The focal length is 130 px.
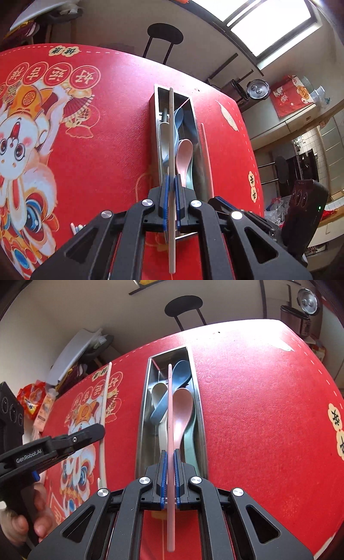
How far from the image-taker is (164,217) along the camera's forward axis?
0.067 metres

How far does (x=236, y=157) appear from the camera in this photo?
1.242 ft

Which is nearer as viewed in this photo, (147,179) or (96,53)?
(147,179)

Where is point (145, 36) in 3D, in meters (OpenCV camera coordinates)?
(-0.201, -0.827, 0.760)

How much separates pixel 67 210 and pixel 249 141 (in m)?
0.598

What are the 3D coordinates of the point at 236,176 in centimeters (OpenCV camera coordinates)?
(18.8, 9.7, 34.3)

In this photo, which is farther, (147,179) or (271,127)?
(271,127)

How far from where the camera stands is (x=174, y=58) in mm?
1021

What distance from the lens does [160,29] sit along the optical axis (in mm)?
549

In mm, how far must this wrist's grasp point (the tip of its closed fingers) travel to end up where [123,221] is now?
73

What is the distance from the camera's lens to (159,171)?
0.184m

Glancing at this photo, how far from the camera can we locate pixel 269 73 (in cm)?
112.4

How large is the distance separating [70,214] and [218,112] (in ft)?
1.544

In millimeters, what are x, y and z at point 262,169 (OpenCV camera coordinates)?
(1778, 500, 2076)

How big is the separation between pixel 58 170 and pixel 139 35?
1.061m

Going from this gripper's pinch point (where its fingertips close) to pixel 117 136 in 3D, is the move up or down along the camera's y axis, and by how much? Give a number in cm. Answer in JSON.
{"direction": "up", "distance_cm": 4.6}

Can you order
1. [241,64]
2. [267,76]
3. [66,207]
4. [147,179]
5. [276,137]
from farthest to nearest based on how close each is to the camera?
[276,137]
[267,76]
[241,64]
[147,179]
[66,207]

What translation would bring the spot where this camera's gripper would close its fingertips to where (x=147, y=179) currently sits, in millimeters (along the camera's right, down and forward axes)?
(-38, 25, 80)

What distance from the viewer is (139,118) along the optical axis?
9.77 inches

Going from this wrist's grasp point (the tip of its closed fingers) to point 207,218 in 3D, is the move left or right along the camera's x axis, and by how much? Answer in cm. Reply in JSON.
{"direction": "right", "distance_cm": 2.0}

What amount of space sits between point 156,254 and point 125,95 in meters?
0.304

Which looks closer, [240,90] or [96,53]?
[96,53]

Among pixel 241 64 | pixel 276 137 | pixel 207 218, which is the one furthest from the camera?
pixel 276 137

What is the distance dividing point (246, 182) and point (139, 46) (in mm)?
1145

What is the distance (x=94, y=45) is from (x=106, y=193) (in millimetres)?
1130

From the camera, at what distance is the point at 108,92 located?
0.760 feet

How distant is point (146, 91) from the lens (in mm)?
284
